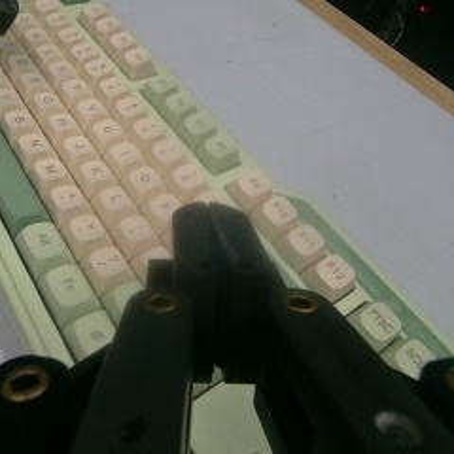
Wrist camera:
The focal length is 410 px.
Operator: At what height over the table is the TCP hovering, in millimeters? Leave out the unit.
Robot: 85
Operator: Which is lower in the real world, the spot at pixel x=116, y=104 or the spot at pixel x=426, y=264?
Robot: spot at pixel x=426, y=264
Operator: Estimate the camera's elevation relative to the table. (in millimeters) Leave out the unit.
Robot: 173
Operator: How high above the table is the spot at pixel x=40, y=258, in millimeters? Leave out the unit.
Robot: 29
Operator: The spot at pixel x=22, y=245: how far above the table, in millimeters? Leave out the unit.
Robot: 25
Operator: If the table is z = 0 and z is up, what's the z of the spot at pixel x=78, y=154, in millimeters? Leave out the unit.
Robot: 30
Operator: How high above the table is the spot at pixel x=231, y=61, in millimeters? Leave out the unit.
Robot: 0
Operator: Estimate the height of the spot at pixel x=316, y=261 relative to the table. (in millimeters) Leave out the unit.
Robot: 36
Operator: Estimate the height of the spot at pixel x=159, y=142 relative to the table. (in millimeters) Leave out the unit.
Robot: 32
